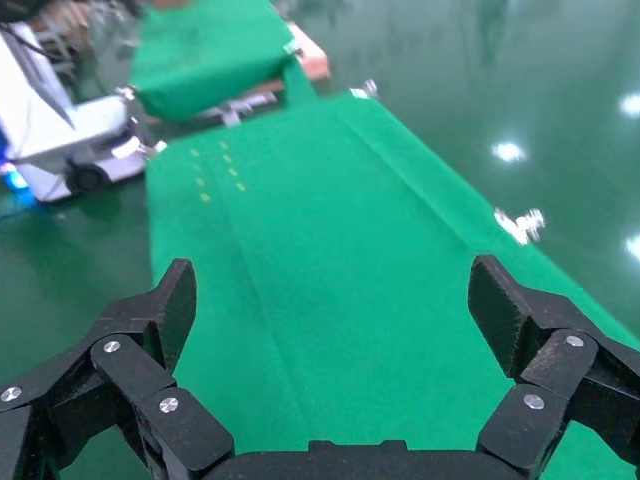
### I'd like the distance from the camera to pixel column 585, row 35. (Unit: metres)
2.162 metres

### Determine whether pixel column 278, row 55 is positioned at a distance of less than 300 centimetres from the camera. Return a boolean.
true

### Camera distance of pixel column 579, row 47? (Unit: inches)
82.3 inches

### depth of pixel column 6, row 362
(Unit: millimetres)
1292 millimetres

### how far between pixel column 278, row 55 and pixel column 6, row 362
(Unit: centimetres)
127.6 centimetres

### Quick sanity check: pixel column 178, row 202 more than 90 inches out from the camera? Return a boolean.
false

